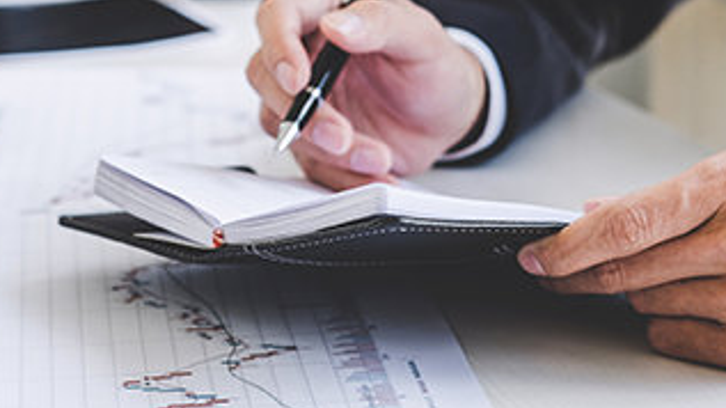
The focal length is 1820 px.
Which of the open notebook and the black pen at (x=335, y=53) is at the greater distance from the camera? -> black pen
